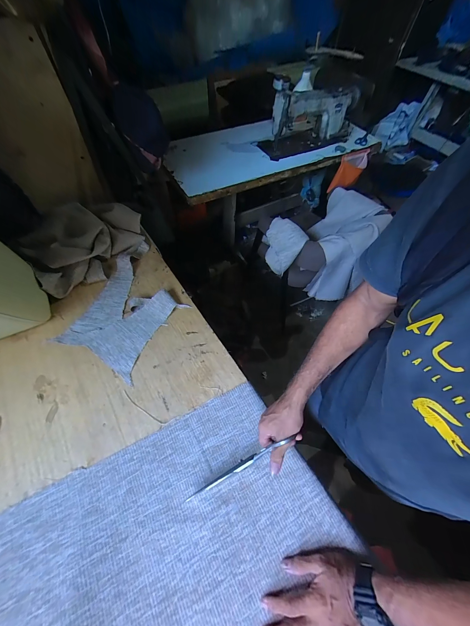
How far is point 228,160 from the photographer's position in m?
1.221

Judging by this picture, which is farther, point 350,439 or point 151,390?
point 151,390

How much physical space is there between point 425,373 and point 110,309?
0.701m

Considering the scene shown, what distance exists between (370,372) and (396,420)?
82mm

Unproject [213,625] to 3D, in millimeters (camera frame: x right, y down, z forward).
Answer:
(-33, 493, 375)

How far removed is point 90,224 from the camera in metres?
0.734

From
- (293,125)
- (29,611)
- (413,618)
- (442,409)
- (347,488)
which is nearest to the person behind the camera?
(442,409)

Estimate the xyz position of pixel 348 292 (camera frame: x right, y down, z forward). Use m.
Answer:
(0.528, -0.097, 1.110)

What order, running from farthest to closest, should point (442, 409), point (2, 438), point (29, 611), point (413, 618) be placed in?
point (2, 438) → point (29, 611) → point (413, 618) → point (442, 409)

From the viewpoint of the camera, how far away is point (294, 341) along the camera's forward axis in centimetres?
150.0

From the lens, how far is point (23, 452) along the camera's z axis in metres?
0.492

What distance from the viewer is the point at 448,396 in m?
0.238

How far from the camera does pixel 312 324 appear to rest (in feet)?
5.241

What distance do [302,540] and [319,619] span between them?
0.290 ft

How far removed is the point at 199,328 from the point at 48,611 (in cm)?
53.9

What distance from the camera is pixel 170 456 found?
49.5 centimetres

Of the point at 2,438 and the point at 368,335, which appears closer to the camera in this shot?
the point at 368,335

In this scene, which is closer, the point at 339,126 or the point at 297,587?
the point at 297,587

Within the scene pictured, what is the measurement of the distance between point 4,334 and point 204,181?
115.2cm

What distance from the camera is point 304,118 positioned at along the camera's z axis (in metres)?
1.253

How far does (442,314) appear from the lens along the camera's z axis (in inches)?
8.59

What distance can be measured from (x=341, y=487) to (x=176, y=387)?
1.038 metres

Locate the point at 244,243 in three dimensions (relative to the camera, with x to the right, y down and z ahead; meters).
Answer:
(0.073, -0.557, 1.895)
